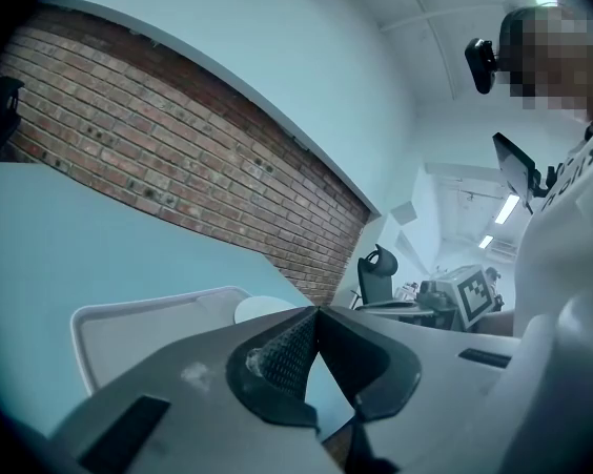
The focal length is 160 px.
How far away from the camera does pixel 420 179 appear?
1.197 metres

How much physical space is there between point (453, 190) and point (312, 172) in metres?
3.228

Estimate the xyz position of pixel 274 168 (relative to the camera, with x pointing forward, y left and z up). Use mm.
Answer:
(824, 122, 371)

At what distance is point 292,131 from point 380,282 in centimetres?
98.7

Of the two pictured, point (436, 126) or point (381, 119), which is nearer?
point (381, 119)

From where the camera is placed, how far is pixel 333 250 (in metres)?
1.287

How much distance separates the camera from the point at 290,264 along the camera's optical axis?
1.072 meters

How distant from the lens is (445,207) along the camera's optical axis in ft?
9.238

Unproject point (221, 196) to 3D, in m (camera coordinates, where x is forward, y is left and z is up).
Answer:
(0.721, 0.362, 0.193)

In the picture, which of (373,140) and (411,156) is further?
(411,156)

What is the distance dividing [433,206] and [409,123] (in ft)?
6.622

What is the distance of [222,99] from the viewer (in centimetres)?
56.6

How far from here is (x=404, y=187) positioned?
3.977 feet

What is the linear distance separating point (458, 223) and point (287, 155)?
16.347 ft

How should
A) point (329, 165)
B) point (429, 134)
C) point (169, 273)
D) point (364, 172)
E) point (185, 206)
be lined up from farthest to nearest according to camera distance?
point (429, 134) > point (364, 172) > point (329, 165) > point (185, 206) > point (169, 273)

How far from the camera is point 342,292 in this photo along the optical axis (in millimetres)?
1406

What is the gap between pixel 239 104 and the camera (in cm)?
61.3
